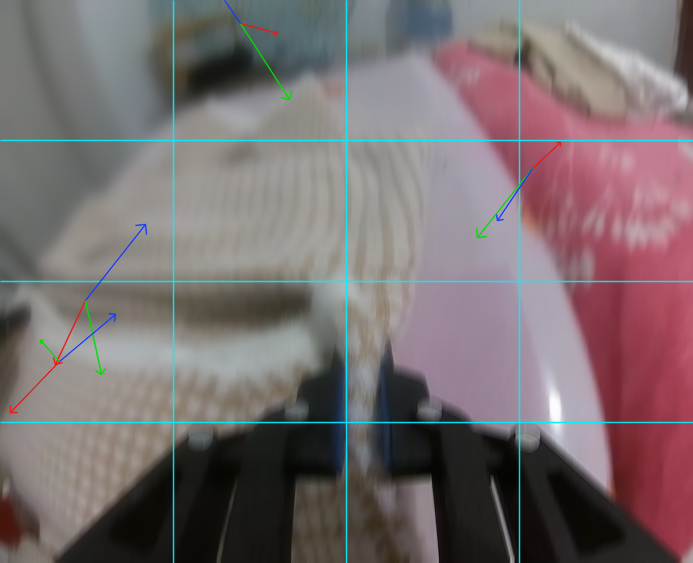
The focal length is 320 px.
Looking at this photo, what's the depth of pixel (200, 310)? 17.1 centimeters.
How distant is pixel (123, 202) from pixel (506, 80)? 49.9 centimeters.
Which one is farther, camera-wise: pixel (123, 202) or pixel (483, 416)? Pixel (123, 202).
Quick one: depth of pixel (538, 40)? 31.8 centimeters.
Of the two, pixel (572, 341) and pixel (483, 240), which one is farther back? Pixel (483, 240).
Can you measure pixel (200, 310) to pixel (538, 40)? 57.7 centimeters.
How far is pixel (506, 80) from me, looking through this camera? 32.4 centimeters.
